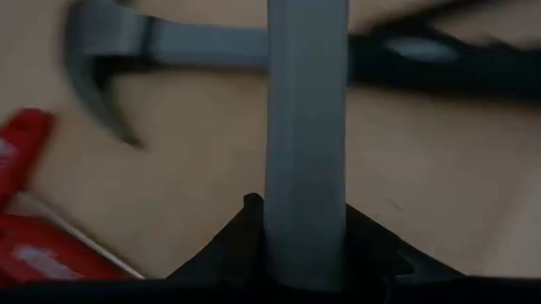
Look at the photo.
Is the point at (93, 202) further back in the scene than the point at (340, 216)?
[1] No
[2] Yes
[2] Yes
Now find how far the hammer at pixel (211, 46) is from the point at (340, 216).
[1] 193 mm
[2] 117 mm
[2] 117 mm
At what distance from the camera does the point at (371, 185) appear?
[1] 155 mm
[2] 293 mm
[1] 155 mm
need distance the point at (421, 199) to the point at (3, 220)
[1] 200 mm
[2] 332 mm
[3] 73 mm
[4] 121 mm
[1] 200 mm
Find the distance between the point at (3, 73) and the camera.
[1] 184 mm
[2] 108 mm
[1] 184 mm
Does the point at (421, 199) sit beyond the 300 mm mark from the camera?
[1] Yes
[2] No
[2] No
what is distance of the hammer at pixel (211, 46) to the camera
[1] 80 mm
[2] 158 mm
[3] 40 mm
[2] 158 mm
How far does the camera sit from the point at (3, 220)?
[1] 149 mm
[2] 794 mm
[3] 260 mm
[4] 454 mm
[1] 149 mm
